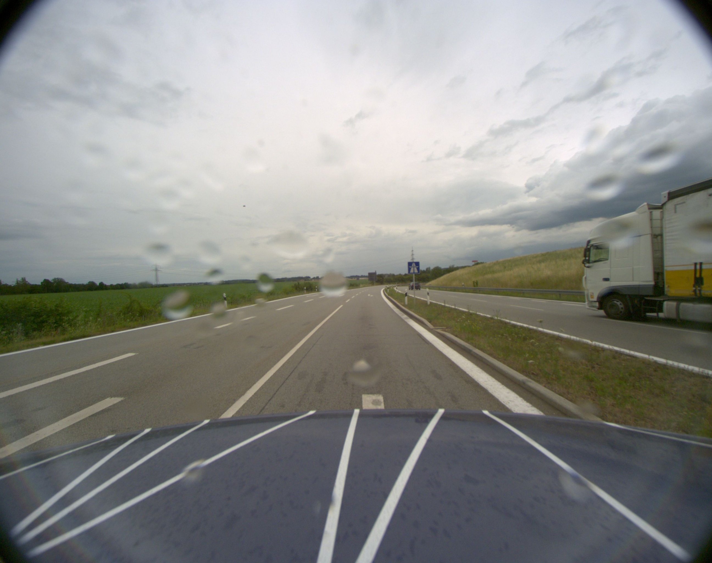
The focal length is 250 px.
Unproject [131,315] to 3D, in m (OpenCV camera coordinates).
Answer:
(-11.14, 1.54, 12.35)

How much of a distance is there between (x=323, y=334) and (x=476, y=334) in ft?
14.9

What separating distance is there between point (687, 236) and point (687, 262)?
0.78 meters

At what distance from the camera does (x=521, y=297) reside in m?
22.4

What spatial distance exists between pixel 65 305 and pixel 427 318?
15.2 metres

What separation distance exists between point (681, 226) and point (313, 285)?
42938 mm

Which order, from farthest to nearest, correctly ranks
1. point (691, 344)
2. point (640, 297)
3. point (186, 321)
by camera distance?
point (186, 321)
point (640, 297)
point (691, 344)

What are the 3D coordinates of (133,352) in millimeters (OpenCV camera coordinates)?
(-5728, 1724, 6387)

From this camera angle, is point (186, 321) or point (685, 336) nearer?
point (685, 336)

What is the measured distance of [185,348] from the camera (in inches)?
260

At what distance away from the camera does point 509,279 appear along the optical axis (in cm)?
3440

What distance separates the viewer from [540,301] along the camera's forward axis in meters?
18.2

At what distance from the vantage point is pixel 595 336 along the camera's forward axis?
683cm

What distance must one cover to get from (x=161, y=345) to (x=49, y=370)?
199 cm

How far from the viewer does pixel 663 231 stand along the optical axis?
298 inches

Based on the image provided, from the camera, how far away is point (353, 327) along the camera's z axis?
29.8 ft

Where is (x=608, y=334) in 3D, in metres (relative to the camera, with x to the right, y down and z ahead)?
(7.15, 1.43, 7.12)

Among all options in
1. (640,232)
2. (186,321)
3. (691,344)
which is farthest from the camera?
(186,321)

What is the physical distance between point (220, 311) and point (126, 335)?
22.0ft

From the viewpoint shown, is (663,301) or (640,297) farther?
(640,297)

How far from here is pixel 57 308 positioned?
10.2 m

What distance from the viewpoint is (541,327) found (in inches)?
332

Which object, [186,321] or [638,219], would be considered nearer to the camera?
[638,219]
